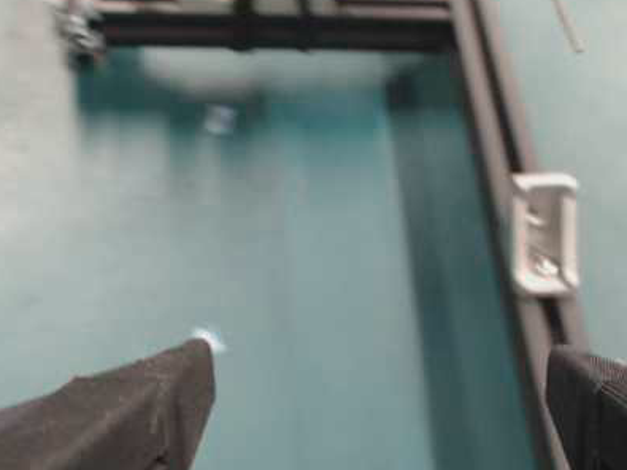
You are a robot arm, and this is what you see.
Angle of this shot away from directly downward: 46°
